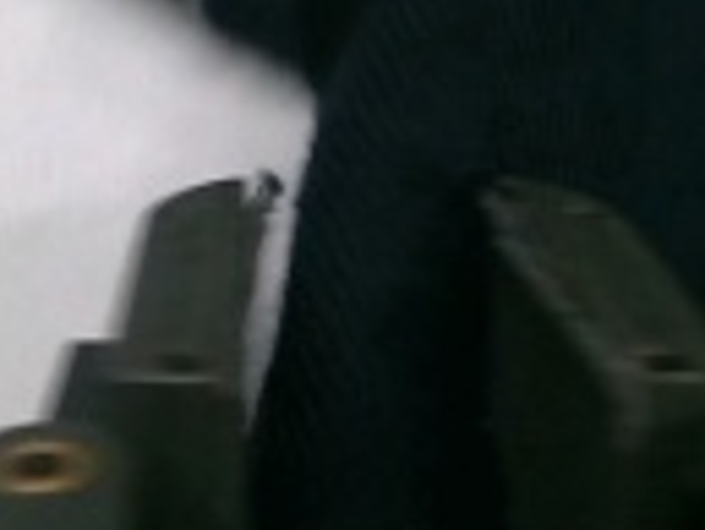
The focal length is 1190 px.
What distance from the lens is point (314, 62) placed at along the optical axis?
0.122 metres

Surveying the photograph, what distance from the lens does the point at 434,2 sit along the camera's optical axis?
112 mm

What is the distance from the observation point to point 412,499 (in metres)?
0.097

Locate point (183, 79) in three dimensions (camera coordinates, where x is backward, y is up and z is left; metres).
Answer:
(-0.123, 0.020, 0.018)

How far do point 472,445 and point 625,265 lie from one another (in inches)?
0.81

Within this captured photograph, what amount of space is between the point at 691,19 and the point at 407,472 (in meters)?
0.063

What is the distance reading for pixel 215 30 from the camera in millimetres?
122

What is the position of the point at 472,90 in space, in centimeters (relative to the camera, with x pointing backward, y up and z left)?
(-11.1, 1.6, -1.1)

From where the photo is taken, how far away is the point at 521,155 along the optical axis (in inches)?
4.43

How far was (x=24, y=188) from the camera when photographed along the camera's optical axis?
0.404ft

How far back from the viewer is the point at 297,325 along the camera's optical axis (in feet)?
0.325

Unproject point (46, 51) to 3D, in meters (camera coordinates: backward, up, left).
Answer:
(-0.130, 0.024, 0.035)

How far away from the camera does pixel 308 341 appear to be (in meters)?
0.099

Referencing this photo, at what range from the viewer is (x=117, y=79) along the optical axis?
0.427 feet
